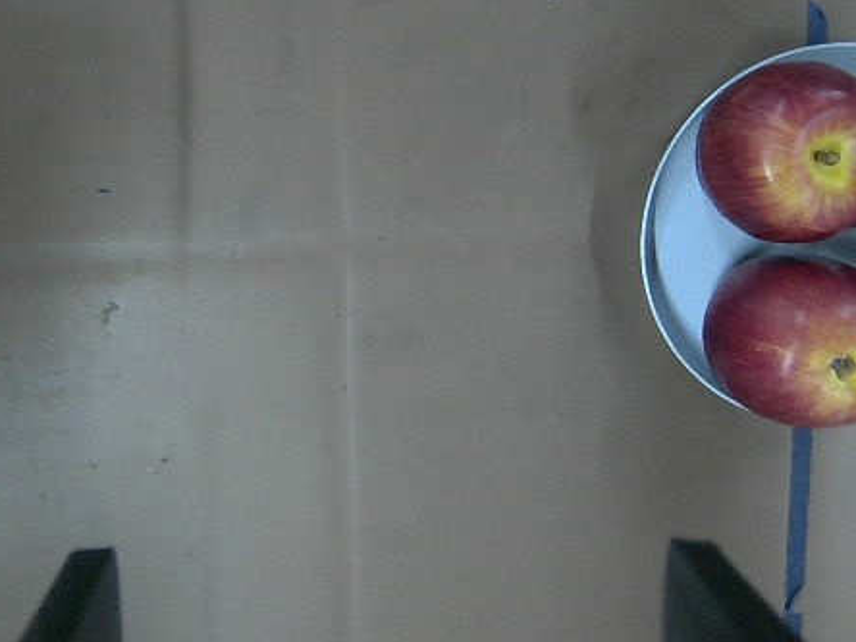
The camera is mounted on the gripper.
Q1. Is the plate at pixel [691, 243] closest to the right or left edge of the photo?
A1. right

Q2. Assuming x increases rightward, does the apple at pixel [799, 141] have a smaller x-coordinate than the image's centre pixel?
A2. no

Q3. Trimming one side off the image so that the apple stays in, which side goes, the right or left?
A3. left

